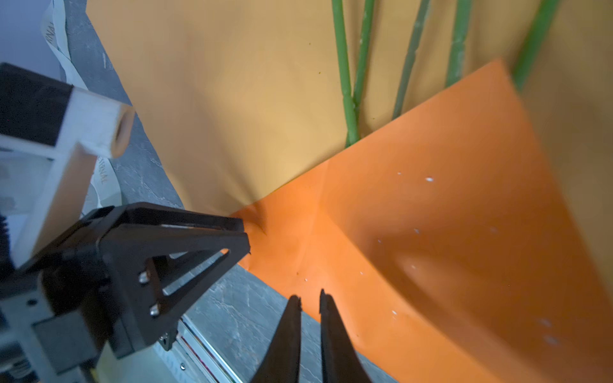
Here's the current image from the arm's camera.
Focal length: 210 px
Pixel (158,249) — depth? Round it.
5 in
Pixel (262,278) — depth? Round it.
7 in
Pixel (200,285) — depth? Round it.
6 in
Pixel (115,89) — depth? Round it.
11 in
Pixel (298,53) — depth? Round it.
5 in
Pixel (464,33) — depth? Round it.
4 in
